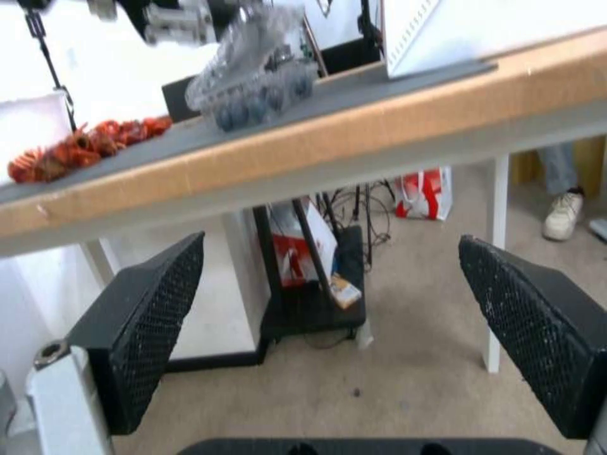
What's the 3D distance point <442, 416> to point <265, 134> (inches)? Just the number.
35.2
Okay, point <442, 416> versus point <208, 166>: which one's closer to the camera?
point <208, 166>
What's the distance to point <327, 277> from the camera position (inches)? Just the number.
47.8
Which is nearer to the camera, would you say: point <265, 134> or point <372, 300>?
point <265, 134>
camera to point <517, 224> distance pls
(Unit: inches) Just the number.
59.4
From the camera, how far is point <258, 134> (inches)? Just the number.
10.0
